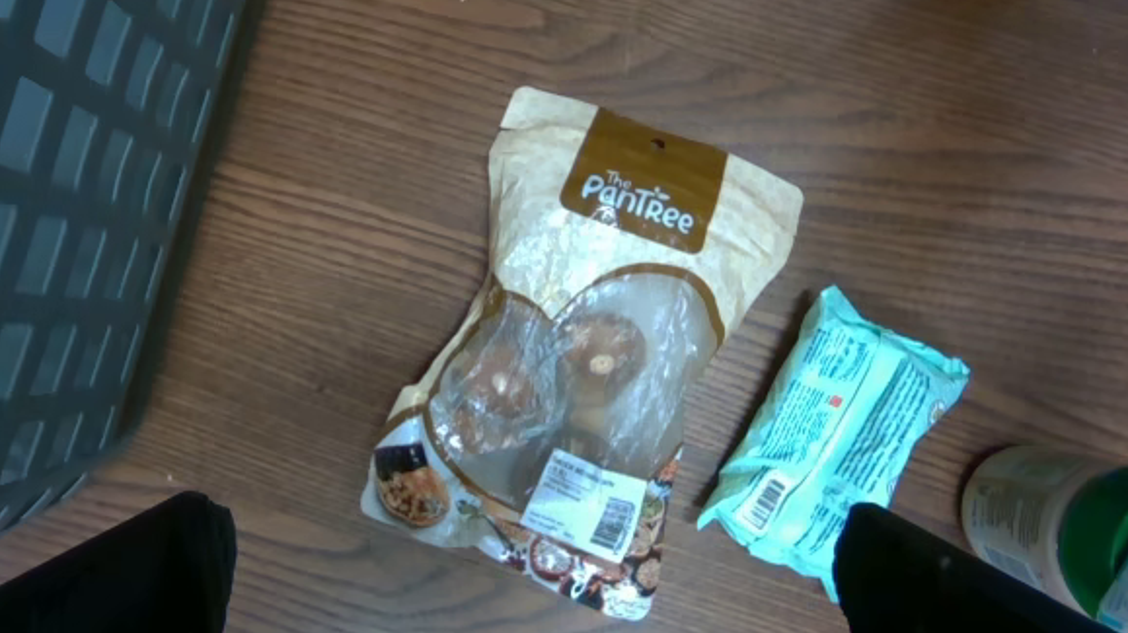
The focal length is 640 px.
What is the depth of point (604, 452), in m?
0.280
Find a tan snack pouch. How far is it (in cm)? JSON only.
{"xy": [523, 462], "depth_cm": 28.3}
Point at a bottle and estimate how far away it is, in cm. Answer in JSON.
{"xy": [1056, 503], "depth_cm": 25.6}
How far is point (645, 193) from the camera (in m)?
0.293
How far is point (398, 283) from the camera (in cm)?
32.0
